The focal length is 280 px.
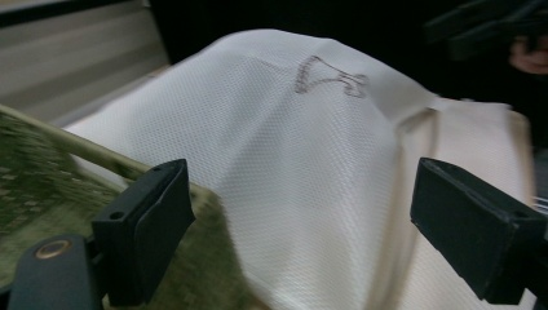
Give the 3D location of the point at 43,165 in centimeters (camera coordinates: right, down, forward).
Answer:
(-22.8, 1.1, 27.4)

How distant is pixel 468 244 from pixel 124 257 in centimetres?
8.5

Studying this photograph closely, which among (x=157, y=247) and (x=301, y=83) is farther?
(x=301, y=83)

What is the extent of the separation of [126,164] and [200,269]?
80 millimetres

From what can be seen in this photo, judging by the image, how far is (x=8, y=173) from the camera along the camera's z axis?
27.3 centimetres

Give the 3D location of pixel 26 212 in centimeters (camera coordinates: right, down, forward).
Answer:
(-25.1, 5.8, 28.2)

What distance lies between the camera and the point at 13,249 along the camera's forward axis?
25.5 centimetres

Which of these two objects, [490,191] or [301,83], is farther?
[301,83]

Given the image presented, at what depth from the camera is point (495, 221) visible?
6.3 cm

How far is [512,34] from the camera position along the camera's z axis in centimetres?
25.7

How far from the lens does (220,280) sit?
0.165 metres

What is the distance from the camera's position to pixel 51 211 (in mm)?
289

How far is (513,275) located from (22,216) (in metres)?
0.377

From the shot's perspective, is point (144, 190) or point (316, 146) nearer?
point (144, 190)

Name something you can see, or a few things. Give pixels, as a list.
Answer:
- bag (310,155)

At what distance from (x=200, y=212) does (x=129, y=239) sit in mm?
75

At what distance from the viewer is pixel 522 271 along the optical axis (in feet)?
0.207

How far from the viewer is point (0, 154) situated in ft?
0.871
